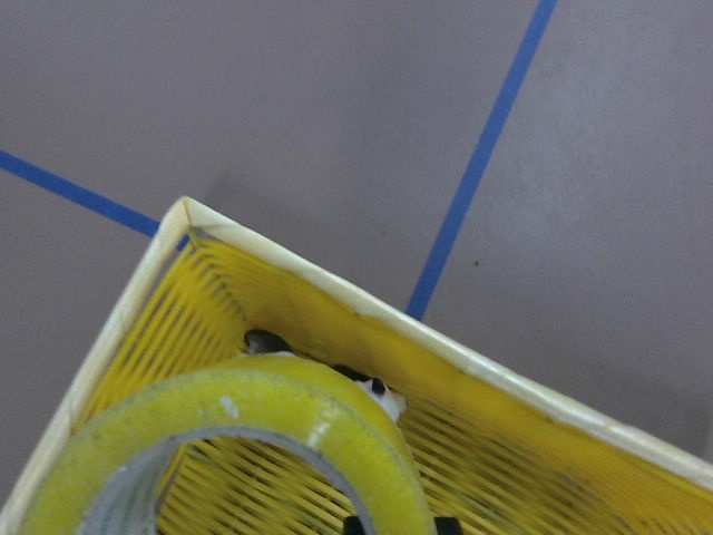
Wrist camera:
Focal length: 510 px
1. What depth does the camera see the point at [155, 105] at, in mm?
Around 317 millimetres.
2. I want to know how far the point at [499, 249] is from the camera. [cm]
Around 29.0 centimetres.
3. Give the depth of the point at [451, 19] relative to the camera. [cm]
Around 32.2 centimetres.
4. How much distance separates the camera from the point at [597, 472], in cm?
Around 22.6 centimetres.
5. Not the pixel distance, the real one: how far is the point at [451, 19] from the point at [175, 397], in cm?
Around 29.7 centimetres.
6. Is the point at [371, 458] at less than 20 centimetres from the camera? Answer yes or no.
Yes.
